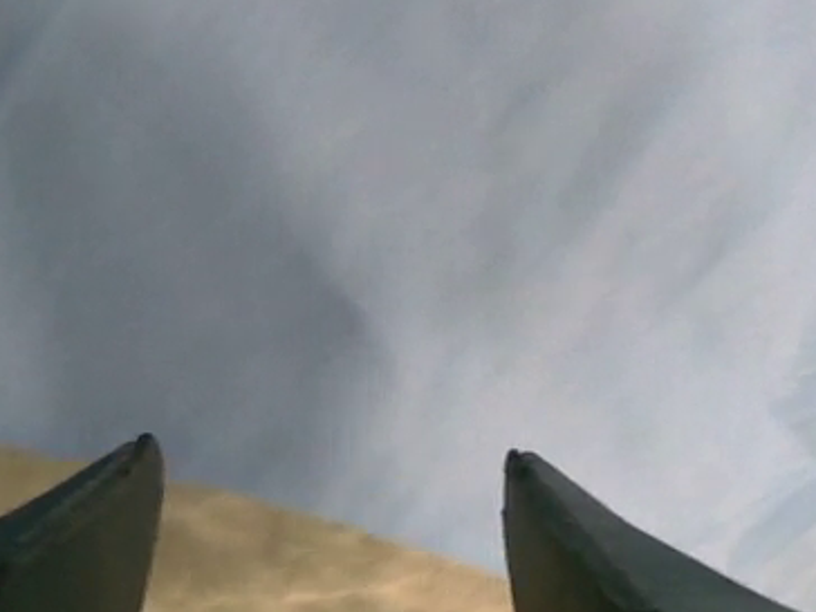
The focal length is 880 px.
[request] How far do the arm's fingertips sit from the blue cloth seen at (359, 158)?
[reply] 6.7 cm
